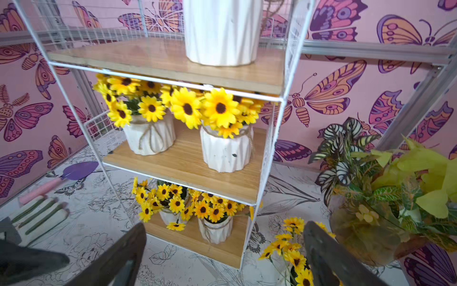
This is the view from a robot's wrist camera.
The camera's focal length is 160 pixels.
<question>how far in front of the tool tip is the sunflower pot at (222, 23), along the approach
Give it in centimetres. A rough figure will do.</question>
<answer>12cm.</answer>
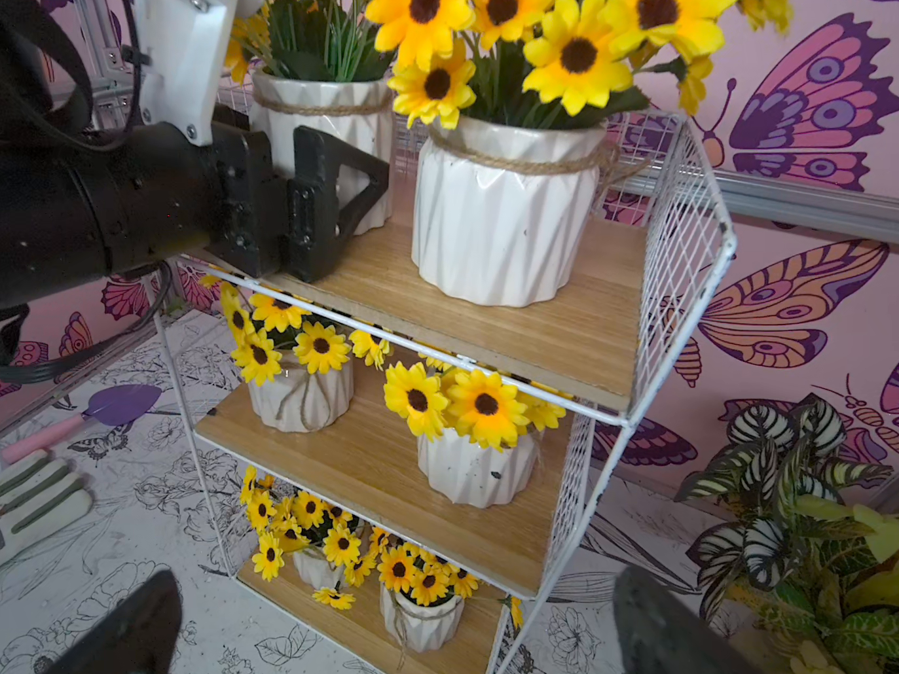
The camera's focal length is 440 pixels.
<question>how far in front of the tool tip is the sunflower pot at (506, 183), along the approach
Give it in centimetres. A rough figure will do.</question>
<answer>14cm.</answer>
